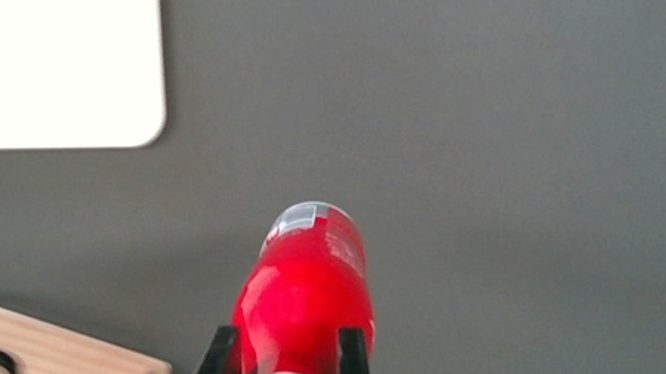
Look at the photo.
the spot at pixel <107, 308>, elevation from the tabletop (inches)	0.0
